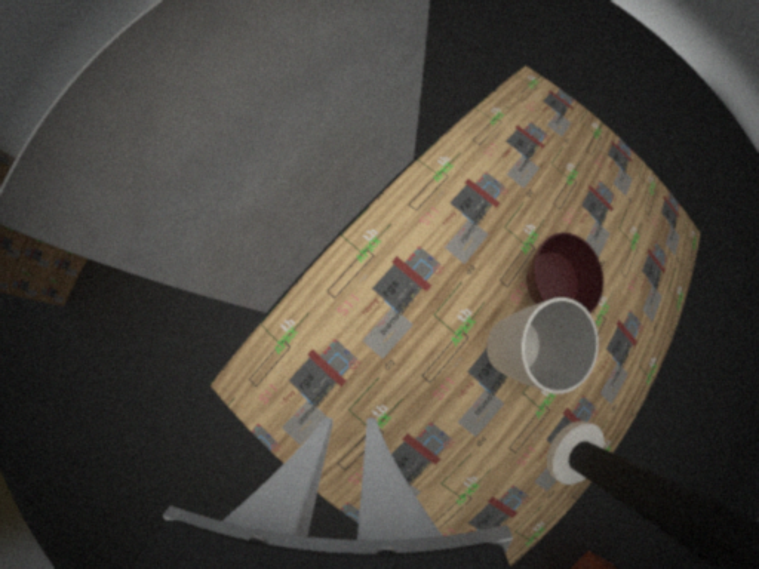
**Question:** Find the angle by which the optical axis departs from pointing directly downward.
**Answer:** 11 degrees

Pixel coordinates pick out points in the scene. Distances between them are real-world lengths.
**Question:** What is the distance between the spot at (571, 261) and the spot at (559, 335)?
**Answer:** 11.9 cm

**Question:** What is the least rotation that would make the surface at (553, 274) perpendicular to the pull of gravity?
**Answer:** 0 degrees

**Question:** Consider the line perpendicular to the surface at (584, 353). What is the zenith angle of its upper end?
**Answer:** 89 degrees

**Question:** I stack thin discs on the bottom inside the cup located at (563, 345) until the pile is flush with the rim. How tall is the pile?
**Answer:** 11.1 cm

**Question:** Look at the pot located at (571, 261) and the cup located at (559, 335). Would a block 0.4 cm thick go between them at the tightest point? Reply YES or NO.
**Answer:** YES

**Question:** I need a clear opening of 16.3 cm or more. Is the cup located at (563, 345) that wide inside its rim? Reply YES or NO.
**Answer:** NO

